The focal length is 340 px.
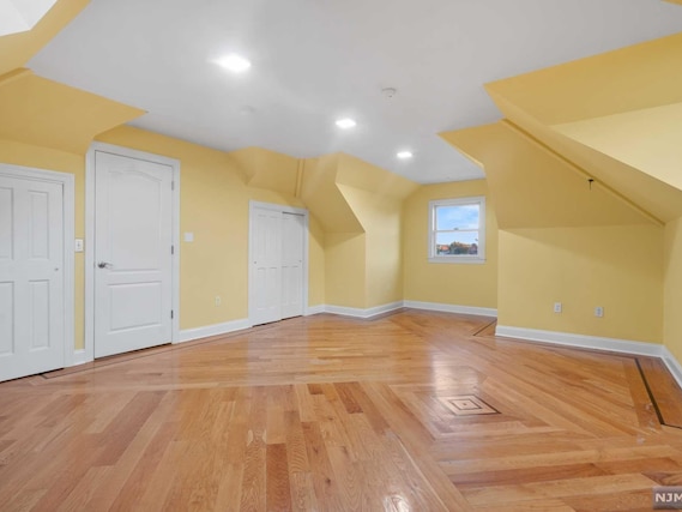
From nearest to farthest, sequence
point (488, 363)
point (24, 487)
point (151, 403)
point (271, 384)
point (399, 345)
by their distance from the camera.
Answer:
point (24, 487)
point (151, 403)
point (271, 384)
point (488, 363)
point (399, 345)

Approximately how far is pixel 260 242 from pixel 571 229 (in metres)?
4.02

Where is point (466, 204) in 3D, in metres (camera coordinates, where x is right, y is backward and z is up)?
(2.24, -6.21, 0.92)

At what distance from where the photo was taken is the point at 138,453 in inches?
69.8

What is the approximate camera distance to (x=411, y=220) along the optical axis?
6773 mm

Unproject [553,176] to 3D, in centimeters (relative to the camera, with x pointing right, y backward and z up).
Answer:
(223, -371, 84)

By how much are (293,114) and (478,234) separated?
4.21m

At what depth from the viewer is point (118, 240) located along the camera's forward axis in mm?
3448

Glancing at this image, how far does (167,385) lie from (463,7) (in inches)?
128

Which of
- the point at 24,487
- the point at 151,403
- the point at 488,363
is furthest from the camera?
the point at 488,363

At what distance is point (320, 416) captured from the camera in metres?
2.26

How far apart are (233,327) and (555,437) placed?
3.72 meters

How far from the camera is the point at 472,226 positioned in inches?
244

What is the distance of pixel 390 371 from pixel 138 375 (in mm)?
2252

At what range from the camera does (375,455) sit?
1838 mm

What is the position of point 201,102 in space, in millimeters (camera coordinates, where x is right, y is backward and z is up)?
(-1222, -2913, 1342)

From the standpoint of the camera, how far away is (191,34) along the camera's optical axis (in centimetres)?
196

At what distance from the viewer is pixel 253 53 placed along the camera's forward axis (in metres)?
2.17

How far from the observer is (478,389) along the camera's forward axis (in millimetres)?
2793

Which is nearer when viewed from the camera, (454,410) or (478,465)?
(478,465)

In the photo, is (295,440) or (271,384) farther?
(271,384)

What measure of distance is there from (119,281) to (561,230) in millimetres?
5050

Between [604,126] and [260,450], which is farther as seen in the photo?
[604,126]
